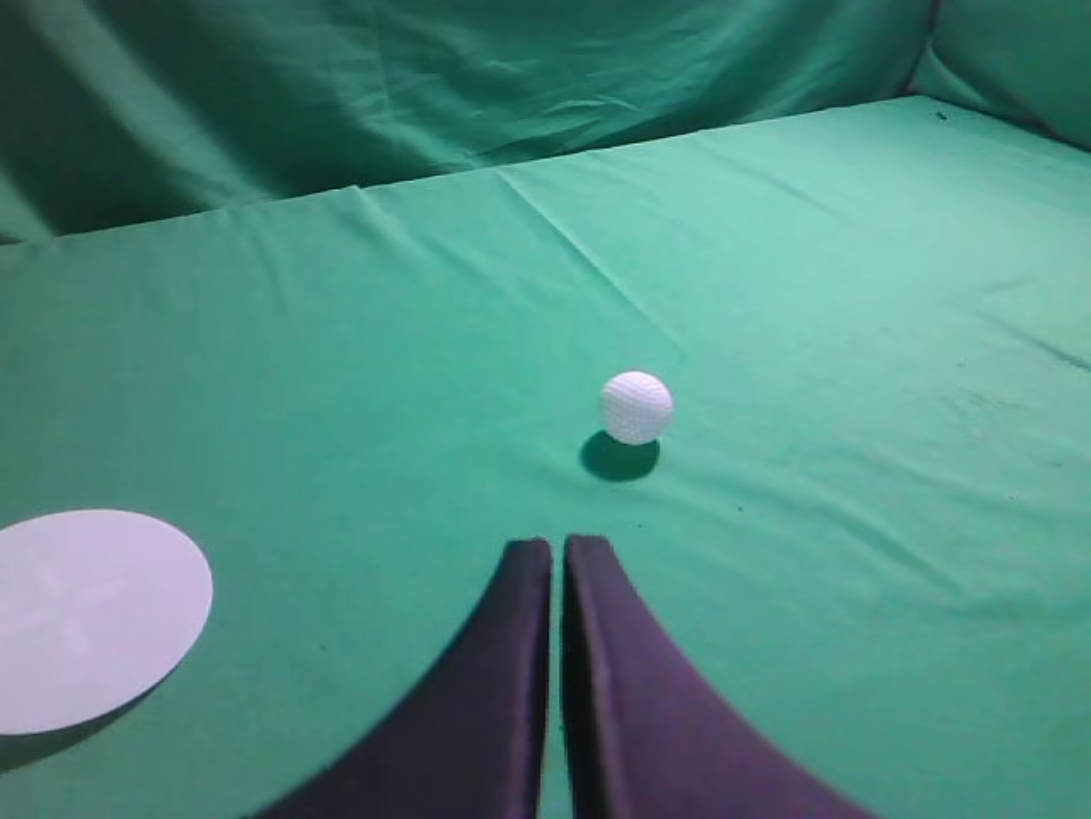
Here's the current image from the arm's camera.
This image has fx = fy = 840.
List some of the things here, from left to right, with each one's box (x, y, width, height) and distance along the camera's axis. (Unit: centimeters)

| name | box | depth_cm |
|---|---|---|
| white round plate | [0, 510, 213, 225] | 36.9 |
| white ball | [600, 372, 73, 73] | 44.6 |

